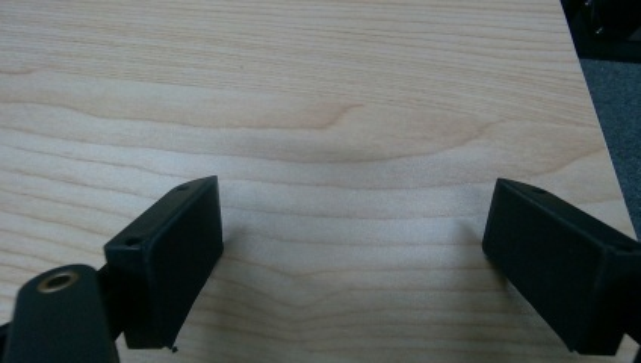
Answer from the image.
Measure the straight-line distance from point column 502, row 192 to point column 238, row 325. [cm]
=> 9.7 cm.
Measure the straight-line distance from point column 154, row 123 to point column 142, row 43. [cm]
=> 5.2 cm.
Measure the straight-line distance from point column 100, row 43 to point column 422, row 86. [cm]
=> 17.1 cm.
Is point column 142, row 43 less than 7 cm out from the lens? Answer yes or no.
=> No.
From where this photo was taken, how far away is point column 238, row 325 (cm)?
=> 11.7 cm.
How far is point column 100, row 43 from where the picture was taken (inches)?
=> 6.9 in.
